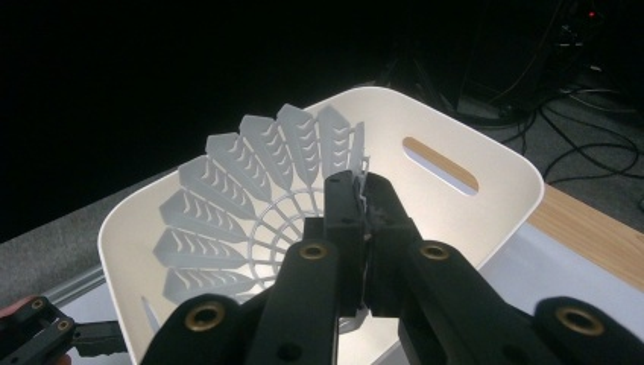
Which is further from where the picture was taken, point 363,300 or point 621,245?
point 621,245

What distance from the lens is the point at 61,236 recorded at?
1.219m

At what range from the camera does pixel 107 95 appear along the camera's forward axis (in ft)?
3.095

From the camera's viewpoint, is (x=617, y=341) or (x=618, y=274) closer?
(x=617, y=341)

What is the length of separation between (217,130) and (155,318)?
1065 millimetres

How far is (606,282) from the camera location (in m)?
0.311

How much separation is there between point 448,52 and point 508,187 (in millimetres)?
1227

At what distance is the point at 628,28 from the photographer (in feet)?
4.588

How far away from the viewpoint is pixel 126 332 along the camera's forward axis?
0.160 m

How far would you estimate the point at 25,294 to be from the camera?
3.523ft

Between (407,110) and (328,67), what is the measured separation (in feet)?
3.725

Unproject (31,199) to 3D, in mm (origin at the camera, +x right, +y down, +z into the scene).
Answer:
(-873, 54, 986)

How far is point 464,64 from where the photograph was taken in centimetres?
128.4

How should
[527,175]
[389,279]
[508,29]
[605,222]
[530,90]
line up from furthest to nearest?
[530,90] > [508,29] > [605,222] > [527,175] > [389,279]

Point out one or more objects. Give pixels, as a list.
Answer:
- white skirt (251,189)

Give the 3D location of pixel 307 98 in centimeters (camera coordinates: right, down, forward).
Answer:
(-5.8, -35.1, 138.0)

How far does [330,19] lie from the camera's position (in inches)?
48.38

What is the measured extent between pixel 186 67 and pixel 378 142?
89.6 cm
